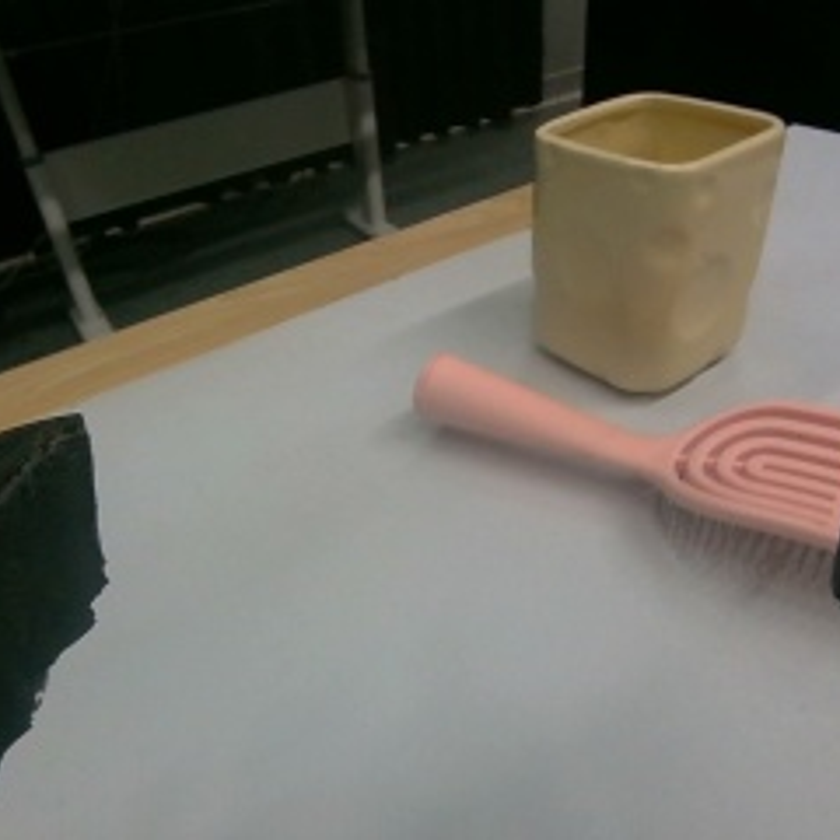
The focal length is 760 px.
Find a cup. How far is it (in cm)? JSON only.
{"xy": [624, 295], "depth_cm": 32.2}
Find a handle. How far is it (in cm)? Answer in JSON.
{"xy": [470, 400], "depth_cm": 31.6}
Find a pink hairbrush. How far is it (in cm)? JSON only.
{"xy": [754, 467], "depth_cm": 26.7}
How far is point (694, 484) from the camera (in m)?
0.27
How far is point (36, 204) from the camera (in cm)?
154.8
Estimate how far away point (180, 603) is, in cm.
27.9
